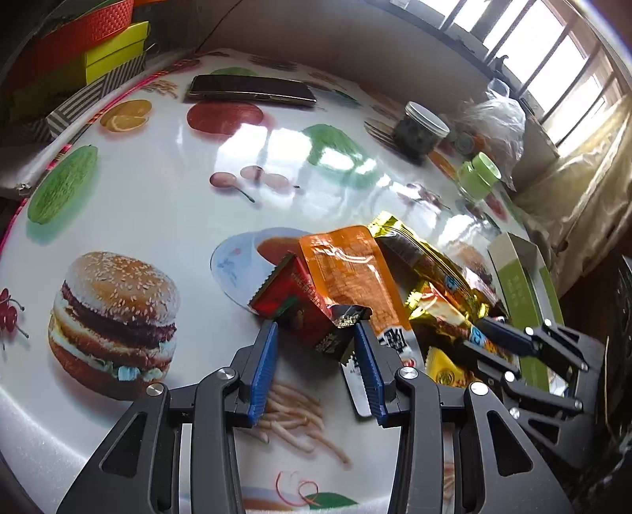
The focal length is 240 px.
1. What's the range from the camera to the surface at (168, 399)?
Depth: 0.06 meters.
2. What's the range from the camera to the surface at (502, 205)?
Depth: 0.37 meters.
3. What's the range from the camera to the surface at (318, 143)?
Depth: 0.23 meters.
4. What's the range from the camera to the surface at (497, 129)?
Depth: 0.33 meters.
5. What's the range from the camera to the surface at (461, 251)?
Depth: 0.23 meters.
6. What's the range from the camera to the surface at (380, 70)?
Depth: 0.39 meters.
